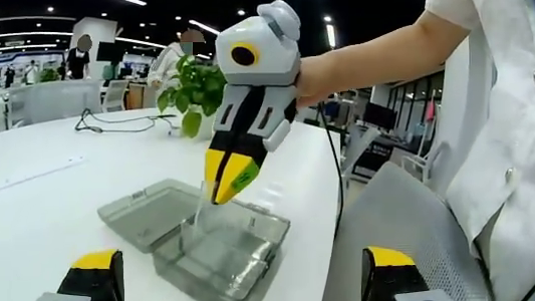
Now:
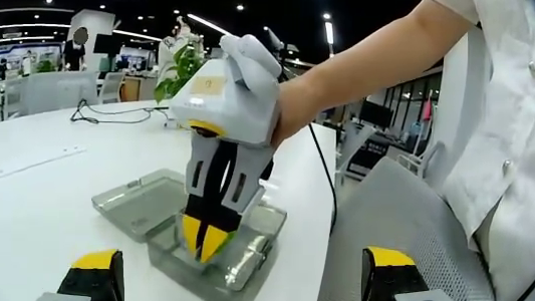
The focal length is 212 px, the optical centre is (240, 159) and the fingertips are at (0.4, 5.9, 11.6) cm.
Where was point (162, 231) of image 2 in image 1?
[167, 241]
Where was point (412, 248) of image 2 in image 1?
[414, 252]
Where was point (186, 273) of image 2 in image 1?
[190, 282]
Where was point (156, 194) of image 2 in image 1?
[160, 204]
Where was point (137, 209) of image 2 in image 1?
[142, 219]
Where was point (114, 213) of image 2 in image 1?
[120, 223]
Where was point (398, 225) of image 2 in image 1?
[401, 231]
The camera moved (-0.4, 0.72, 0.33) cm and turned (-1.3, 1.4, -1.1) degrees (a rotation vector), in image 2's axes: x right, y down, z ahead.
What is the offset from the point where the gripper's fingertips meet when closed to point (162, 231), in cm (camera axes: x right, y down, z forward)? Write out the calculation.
Same point in image 1: (167, 241)
Lens distortion: too large to triangulate
Depth by eye ≈ 21.8 cm
Right of the camera ≈ -8.9 cm
Down from the camera ≈ 8.1 cm
Offset = (right, down, depth) - fingertips = (-8.9, 8.1, 21.8) - (0.4, 5.9, 11.6) = (-9.3, 2.2, 10.2) cm
Between the fingers? no
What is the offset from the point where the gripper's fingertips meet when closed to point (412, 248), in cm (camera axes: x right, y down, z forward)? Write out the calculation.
Same point in image 1: (414, 252)
Lens distortion: too large to triangulate
Depth by eye ≈ 16.5 cm
Right of the camera ≈ 19.5 cm
Down from the camera ≈ 10.1 cm
Offset = (right, down, depth) - fingertips = (19.5, 10.1, 16.5) - (0.4, 5.9, 11.6) = (19.1, 4.2, 4.9) cm
Between the fingers? no
